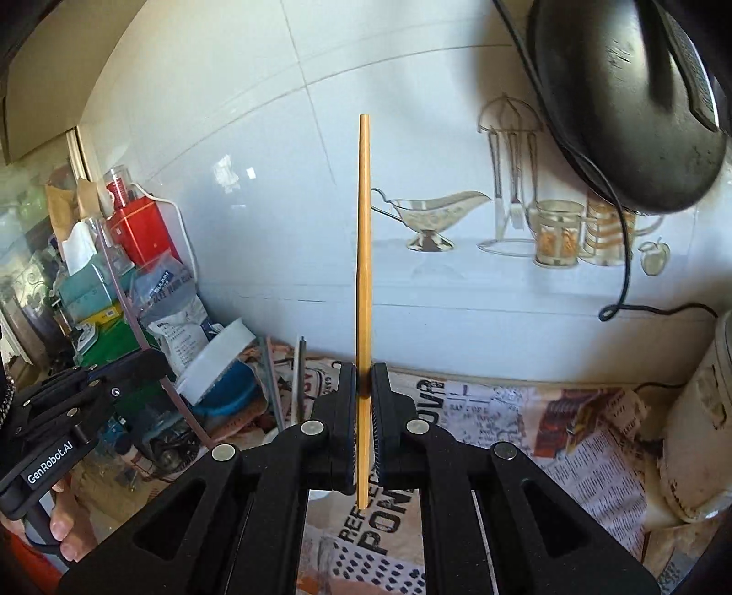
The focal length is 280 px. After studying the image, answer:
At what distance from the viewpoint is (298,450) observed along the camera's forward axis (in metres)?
0.07

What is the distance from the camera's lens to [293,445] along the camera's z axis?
0.230 feet

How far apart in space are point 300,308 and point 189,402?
275 mm

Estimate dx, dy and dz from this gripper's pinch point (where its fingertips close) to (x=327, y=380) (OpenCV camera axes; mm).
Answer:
(-58, 110, 388)

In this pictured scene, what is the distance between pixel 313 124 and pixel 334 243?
153mm

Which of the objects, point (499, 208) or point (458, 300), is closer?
point (499, 208)

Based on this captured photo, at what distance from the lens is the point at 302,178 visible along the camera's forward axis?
315 millimetres

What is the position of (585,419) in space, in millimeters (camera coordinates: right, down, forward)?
(353, 181, 304)

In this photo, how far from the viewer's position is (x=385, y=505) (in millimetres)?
305

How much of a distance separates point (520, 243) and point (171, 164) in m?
0.55

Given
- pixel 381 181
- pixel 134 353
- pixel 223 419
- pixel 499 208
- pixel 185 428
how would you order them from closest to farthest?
pixel 134 353 → pixel 499 208 → pixel 381 181 → pixel 185 428 → pixel 223 419

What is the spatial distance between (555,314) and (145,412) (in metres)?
0.72

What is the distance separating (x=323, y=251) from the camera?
0.37 metres

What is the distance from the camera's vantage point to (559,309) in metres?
0.28

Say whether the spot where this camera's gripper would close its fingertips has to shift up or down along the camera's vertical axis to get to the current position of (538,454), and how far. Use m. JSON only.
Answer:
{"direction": "down", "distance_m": 0.179}

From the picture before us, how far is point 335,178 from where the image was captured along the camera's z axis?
0.30 metres

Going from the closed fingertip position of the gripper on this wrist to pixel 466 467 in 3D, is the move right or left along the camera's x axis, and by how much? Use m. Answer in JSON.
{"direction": "right", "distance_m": 0.027}

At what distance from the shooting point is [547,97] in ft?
0.43

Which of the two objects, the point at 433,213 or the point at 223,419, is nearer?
the point at 433,213

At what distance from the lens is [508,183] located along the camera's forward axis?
228 millimetres

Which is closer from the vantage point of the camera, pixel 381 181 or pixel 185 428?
pixel 381 181

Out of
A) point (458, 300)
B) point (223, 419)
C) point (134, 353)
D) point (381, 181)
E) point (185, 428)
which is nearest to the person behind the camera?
point (134, 353)

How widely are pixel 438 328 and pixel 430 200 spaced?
6.93 inches

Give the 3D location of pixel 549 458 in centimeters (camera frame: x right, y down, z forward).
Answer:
(26.9, 21.9, 28.4)

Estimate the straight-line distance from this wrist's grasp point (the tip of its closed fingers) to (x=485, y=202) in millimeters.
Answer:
222

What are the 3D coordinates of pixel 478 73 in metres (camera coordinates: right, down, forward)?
(0.108, -0.205, 0.173)

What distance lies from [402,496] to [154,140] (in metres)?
0.72
